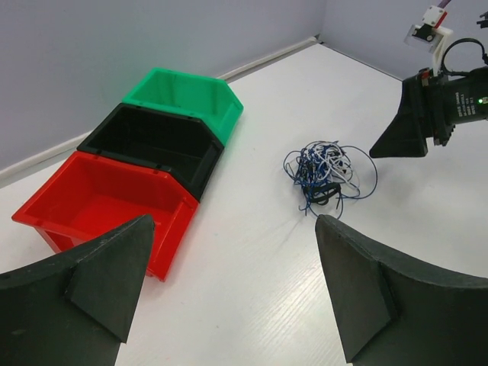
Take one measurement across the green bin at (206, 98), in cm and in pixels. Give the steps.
Physical span ≈ 18.1 cm
Edges: (144, 79), (237, 118)
Span in the image = sqrt((237 - 144)^2 + (118 - 79)^2) = 101 px
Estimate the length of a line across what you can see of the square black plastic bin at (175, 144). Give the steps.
Physical span ≈ 18.0 cm
Edges: (104, 120), (214, 166)
Span in the image = sqrt((214 - 104)^2 + (166 - 120)^2) = 119 px
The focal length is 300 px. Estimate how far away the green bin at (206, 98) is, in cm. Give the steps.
Depth = focal length * physical span / span in the image = 300 * 18.1 / 101 = 53.8 cm
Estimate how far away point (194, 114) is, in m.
0.473
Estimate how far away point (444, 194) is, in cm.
49.6
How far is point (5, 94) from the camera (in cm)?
42.7
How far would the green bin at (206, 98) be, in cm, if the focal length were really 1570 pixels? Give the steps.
Depth = focal length * physical span / span in the image = 1570 * 18.1 / 101 = 281.4 cm
